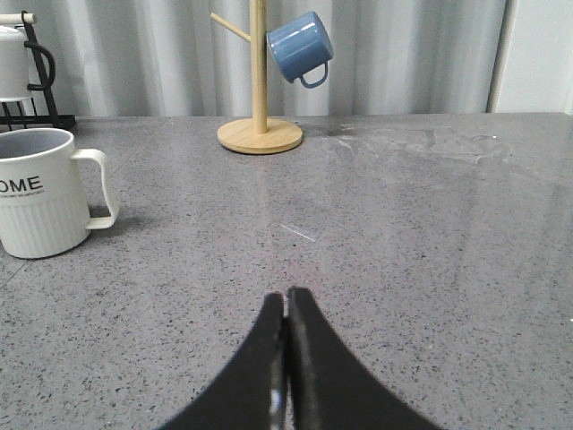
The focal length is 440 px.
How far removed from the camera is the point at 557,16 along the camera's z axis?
695 mm

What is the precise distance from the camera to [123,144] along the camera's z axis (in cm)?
66.0

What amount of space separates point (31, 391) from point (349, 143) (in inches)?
19.55

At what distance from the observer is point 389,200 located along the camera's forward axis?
1.593ft

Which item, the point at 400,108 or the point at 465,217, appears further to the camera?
the point at 400,108

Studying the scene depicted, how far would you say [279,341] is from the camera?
0.289ft

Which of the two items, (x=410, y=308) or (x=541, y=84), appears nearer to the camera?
(x=410, y=308)

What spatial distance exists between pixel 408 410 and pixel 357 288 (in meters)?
0.291

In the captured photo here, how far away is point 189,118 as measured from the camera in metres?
0.772

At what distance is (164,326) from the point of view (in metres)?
0.317

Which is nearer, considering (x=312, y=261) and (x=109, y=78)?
(x=312, y=261)

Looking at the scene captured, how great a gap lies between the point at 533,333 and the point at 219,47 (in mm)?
634

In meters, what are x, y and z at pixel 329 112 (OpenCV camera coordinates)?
(0.084, -0.167, 0.799)

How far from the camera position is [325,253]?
39.4 cm

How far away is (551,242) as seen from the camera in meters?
0.405

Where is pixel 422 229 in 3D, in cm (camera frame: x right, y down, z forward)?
(13.4, 2.4, 42.8)

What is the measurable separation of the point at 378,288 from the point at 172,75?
0.567 metres

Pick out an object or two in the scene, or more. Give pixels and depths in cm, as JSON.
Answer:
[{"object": "small blue mug", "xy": [299, 47], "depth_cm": 56.4}, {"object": "wooden mug tree", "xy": [260, 133], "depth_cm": 64.9}, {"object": "cup", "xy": [40, 193], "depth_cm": 36.8}]
